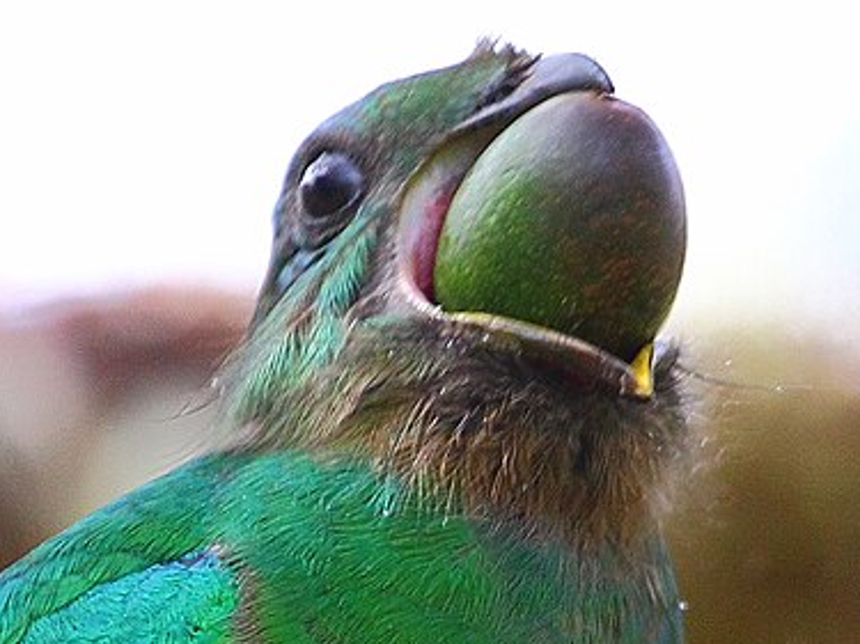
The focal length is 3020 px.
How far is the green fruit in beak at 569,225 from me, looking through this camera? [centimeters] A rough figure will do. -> 38
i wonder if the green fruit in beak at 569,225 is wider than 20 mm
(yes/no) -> Yes
